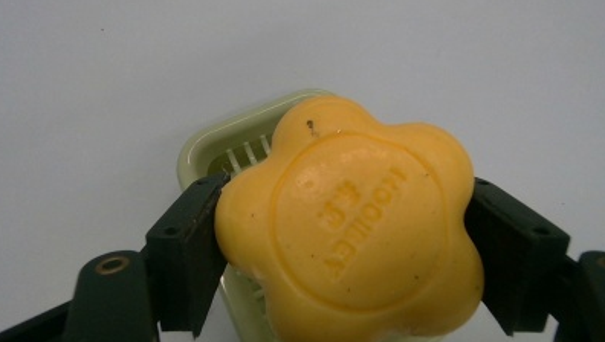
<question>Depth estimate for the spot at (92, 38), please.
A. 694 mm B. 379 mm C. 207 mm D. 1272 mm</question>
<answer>C. 207 mm</answer>
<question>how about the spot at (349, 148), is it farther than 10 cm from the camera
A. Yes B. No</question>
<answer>B. No</answer>
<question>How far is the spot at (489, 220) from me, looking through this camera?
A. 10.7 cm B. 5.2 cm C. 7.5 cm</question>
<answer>C. 7.5 cm</answer>
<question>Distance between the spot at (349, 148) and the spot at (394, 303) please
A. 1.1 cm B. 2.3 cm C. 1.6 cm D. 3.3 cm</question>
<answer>D. 3.3 cm</answer>
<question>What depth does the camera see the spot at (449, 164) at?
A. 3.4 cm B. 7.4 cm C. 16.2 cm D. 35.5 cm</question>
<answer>B. 7.4 cm</answer>
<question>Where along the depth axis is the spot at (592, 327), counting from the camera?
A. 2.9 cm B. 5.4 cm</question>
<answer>B. 5.4 cm</answer>
